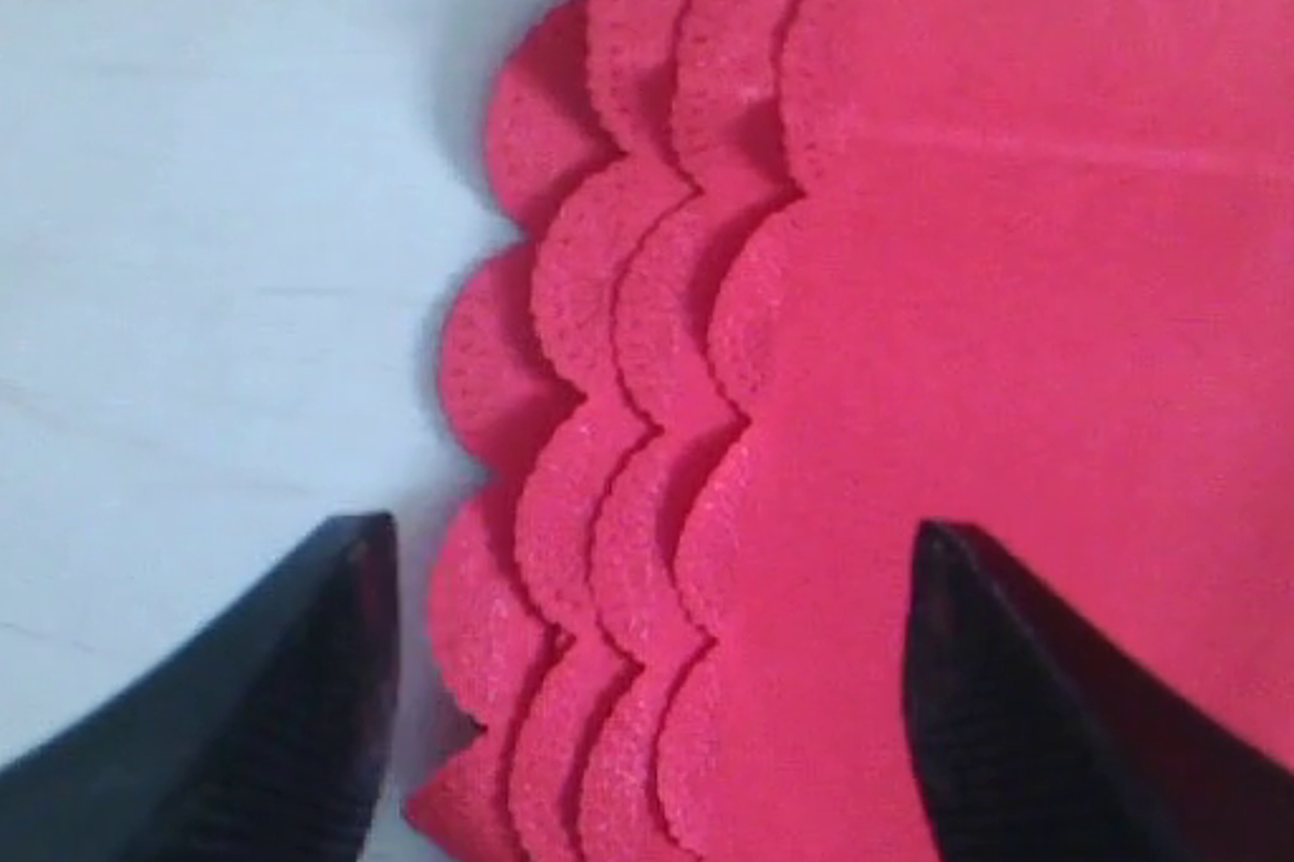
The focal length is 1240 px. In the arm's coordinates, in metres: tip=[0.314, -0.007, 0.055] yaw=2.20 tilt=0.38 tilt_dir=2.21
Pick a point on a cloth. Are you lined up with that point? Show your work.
Cloth: pixel (1113, 362)
Spot straight below the gripper: (494, 350)
Offset right in the picture: about 0.112 m
Offset up in the picture: about -0.020 m
Picture right, in the arm's axes = (cos(yaw), sin(yaw)) = (cos(2.20), sin(2.20)) = (-0.589, 0.808)
Picture up, in the arm's axes = (-sin(yaw), cos(yaw)) = (-0.808, -0.589)
Move = offset right * picture right + offset up * picture up = 0.112 * (-0.589, 0.808) + (-0.020) * (-0.808, -0.589) = (-0.050, 0.102) m
Target = tip + move = (0.314, -0.007) + (-0.050, 0.102) = (0.264, 0.095) m
Distance to move = sqrt((-0.050)^2 + 0.102^2) = 0.114 m
Lined up (within 0.02 m)? 0.114 >= 0.02, so no
